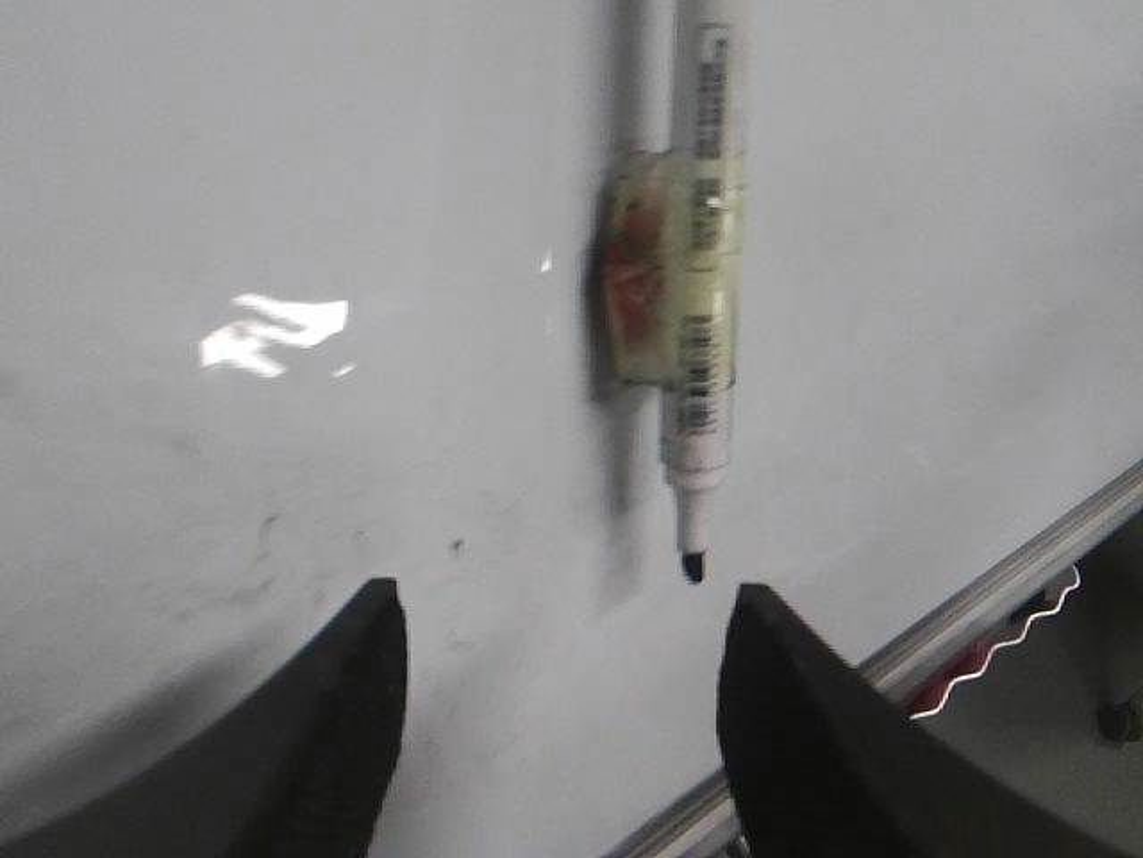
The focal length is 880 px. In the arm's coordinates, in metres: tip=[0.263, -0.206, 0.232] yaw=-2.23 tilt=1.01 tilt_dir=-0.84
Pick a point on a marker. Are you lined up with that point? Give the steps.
Marker: pixel (704, 302)
Where the gripper would land if lowered straight down: (446, 775)
Offset right in the picture: about 0.025 m
Offset up in the picture: about 0.069 m
Picture right, in the arm's axes = (cos(yaw), sin(yaw)) = (cos(-2.23), sin(-2.23)) = (-0.612, -0.790)
Picture up, in the arm's axes = (-sin(yaw), cos(yaw)) = (0.790, -0.612)
Move = offset right * picture right + offset up * picture up = 0.025 * (-0.612, -0.790) + 0.069 * (0.790, -0.612) = (0.039, -0.062) m
New position = tip + move = (0.263, -0.206) + (0.039, -0.062) = (0.302, -0.268) m
Distance to move = sqrt(0.039^2 + (-0.062)^2) = 0.073 m
Lined up (within 0.02 m)? 0.073 >= 0.02, so no
